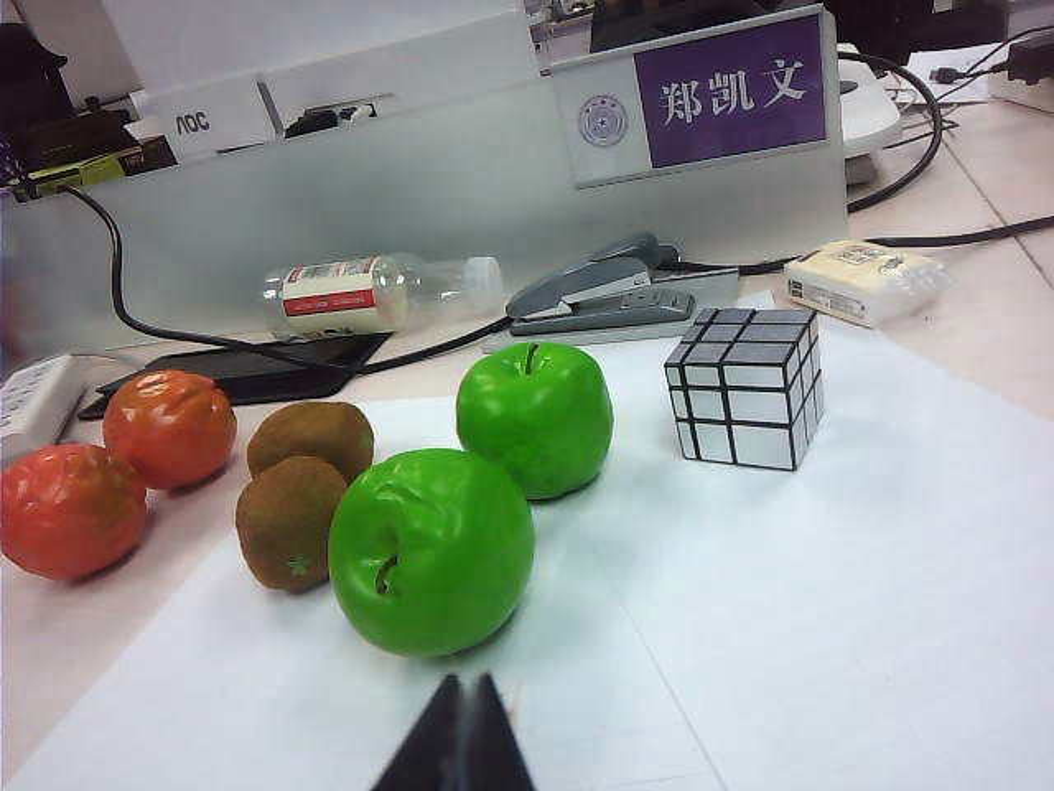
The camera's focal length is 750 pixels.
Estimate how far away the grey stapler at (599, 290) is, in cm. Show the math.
Physical size ≈ 5.2 cm
Opposite edges: (595, 253), (603, 327)
Size in the image = √((603 − 595)² + (327 − 253)²) = 74 px
Depth = focal length × physical size ÷ size in the image = 750 × 5.2 ÷ 74 = 52.7 cm
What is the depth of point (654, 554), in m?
0.327
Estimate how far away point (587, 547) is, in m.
0.341
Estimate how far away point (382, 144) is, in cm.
59.9
